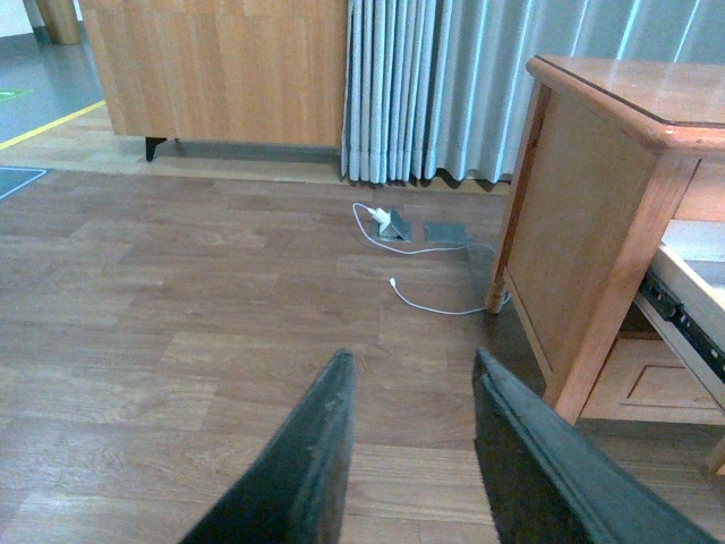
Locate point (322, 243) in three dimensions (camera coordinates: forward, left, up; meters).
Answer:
(1.252, 0.110, 0.097)

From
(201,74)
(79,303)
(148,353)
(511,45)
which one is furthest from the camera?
(201,74)

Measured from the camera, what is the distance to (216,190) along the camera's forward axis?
1.511m

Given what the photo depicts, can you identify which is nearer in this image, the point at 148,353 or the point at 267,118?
the point at 148,353

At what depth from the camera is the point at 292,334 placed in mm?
935

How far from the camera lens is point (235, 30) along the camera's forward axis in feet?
4.711

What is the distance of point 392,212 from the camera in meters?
1.368

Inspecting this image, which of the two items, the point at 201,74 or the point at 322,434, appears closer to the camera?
the point at 322,434

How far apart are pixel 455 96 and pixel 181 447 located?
4.218ft

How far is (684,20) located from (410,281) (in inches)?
44.43

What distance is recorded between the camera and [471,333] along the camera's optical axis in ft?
3.146

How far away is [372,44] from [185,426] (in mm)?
1147

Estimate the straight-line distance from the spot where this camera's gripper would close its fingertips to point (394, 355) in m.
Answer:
0.809

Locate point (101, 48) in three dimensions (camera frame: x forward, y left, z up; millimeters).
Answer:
(1487, 867, 765)

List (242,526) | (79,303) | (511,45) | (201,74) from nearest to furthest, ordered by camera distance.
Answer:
1. (242,526)
2. (79,303)
3. (511,45)
4. (201,74)

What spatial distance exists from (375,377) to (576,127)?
526mm

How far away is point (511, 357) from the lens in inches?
35.53

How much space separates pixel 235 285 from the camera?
3.514ft

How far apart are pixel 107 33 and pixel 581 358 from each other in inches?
66.29

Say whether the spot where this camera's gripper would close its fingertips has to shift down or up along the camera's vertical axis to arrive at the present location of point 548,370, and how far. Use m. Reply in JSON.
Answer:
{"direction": "down", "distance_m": 0.118}

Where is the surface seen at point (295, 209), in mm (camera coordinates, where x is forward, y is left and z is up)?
(1421, 211, 217)

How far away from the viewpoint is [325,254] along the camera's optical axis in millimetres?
1206

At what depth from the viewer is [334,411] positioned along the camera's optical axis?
0.248 ft

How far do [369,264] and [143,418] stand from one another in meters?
0.633

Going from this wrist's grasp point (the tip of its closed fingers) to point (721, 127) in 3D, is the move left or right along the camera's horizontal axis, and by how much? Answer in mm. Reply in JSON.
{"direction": "right", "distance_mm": 302}

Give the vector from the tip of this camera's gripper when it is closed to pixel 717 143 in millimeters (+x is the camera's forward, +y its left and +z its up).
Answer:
(286, -298, 135)
